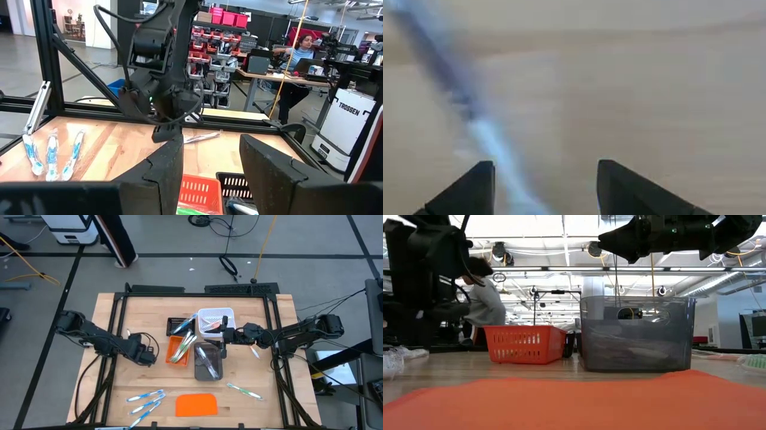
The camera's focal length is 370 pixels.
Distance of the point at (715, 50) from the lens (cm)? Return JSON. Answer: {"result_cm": 13.6}
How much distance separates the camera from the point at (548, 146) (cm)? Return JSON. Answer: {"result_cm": 13.6}
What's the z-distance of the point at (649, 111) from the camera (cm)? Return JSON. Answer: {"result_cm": 13.6}
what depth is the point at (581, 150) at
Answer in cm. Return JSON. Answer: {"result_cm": 13.6}
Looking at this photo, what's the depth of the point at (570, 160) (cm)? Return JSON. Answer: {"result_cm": 13.6}
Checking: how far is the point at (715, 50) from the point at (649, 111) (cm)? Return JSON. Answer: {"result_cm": 3.0}
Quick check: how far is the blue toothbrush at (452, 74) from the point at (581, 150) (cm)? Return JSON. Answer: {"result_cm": 5.7}
